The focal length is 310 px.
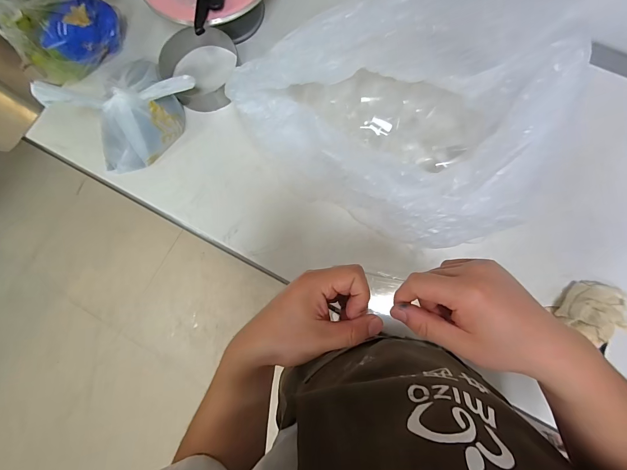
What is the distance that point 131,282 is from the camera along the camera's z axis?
4.983 ft

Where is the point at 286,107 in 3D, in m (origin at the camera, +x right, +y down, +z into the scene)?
(-0.044, -0.213, 0.524)

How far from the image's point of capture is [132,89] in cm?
60.8

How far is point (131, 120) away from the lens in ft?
2.039

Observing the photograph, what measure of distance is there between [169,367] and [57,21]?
57.69 inches

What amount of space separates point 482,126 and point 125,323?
5.448 ft

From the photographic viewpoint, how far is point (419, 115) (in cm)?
67.3

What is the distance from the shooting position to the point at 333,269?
0.276 meters

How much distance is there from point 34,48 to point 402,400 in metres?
0.903

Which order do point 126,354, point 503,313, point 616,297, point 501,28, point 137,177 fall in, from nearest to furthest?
point 503,313
point 501,28
point 616,297
point 137,177
point 126,354

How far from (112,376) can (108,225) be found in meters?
0.761

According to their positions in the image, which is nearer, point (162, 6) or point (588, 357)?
point (588, 357)

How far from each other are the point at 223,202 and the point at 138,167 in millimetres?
211

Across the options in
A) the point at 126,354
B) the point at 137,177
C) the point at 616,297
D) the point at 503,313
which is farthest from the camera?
the point at 126,354

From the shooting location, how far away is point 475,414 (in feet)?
0.932

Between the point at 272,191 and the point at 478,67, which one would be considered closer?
the point at 478,67

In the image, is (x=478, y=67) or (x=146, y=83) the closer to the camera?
(x=478, y=67)

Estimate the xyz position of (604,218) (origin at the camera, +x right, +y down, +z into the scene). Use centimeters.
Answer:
(57.8, -3.2, 62.4)

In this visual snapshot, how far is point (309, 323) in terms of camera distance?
10.54 inches

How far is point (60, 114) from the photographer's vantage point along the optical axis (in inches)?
28.24

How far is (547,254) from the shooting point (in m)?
0.603

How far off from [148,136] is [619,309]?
95.8 centimetres

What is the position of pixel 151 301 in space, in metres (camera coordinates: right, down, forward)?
(-0.777, 0.318, 1.509)
